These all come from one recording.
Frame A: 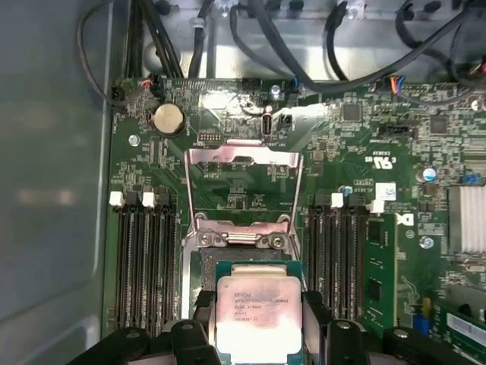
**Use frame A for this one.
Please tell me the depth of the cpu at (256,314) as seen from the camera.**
roughly 154mm

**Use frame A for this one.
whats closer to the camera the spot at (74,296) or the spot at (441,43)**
the spot at (74,296)

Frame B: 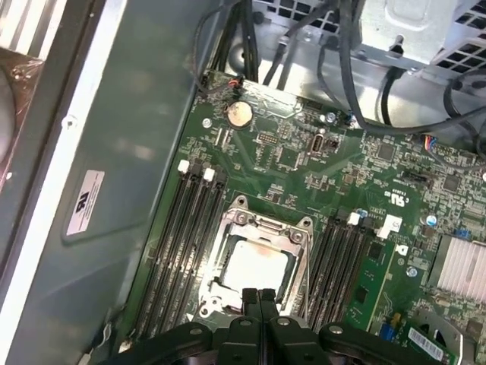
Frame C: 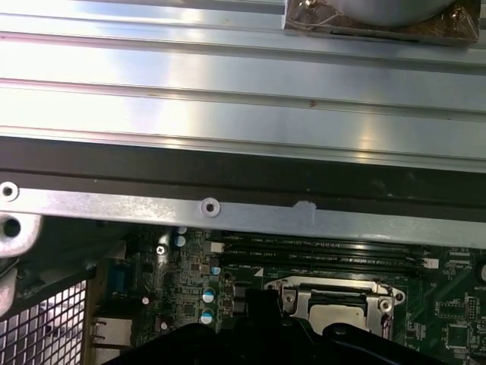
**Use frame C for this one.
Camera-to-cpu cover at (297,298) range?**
roughly 213mm

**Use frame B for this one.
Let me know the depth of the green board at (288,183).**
roughly 244mm

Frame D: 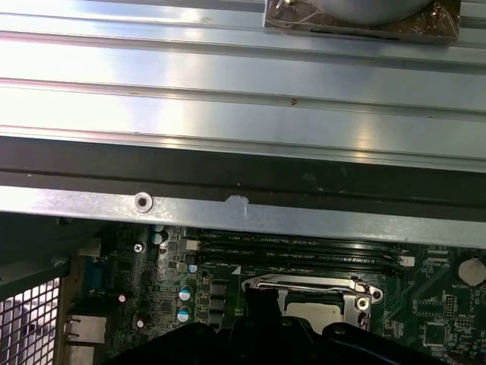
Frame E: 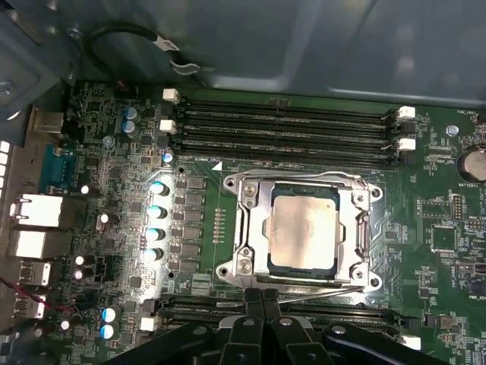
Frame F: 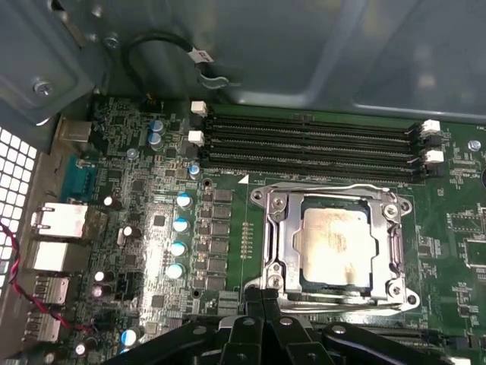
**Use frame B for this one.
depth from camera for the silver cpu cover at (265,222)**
roughly 238mm

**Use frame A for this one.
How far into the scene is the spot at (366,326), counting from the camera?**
roughly 182mm

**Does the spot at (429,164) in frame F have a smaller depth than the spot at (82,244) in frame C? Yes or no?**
no

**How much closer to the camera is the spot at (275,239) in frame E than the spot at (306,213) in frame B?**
61mm

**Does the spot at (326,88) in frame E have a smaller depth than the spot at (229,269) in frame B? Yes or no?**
yes

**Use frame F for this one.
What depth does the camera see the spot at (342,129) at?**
roughly 200mm

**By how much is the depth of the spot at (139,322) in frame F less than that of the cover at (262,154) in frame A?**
30mm

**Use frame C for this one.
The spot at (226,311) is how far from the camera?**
roughly 218mm

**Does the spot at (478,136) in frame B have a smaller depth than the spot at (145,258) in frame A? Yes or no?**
no

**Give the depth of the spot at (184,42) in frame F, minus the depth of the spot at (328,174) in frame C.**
83mm

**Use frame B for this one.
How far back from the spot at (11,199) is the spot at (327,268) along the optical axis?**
roughly 143mm

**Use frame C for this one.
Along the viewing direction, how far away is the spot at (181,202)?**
roughly 73mm

